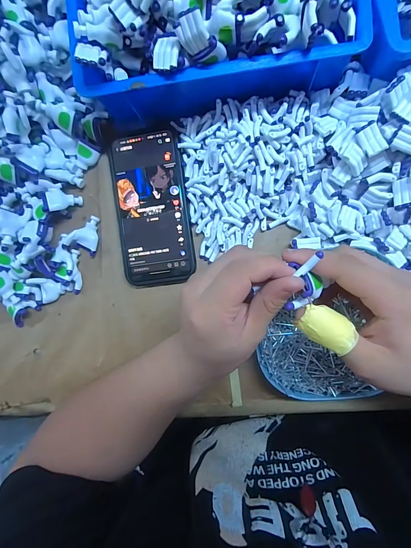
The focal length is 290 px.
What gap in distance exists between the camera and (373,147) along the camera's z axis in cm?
24.3

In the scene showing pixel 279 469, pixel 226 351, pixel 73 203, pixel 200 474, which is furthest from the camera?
pixel 73 203

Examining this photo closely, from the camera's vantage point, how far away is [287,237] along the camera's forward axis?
1.003 ft

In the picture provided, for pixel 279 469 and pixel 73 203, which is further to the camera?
pixel 73 203

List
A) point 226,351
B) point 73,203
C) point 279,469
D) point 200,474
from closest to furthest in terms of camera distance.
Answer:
point 226,351, point 200,474, point 279,469, point 73,203

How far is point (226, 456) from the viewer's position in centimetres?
30.3

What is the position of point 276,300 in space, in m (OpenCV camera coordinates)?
(0.048, 0.018, 0.192)

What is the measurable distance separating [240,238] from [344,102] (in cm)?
15.7

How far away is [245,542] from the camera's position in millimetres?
215

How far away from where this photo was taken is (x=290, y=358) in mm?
282

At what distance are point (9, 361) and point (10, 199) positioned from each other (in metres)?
0.189

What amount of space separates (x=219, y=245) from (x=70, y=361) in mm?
220

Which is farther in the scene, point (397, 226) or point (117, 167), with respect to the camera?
point (117, 167)

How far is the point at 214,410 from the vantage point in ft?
1.042

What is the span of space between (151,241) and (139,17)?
181 mm

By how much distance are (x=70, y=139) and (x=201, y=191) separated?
0.155 m

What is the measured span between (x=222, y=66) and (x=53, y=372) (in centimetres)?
36.0

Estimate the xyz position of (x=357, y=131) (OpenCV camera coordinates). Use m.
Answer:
(0.131, -0.121, 0.249)

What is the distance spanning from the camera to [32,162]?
1.029 feet

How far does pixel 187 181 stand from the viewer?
309mm

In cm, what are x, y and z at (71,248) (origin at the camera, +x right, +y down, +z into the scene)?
(-15.1, -2.8, 33.9)

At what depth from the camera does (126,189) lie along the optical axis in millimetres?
322

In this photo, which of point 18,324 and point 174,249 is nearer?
point 174,249
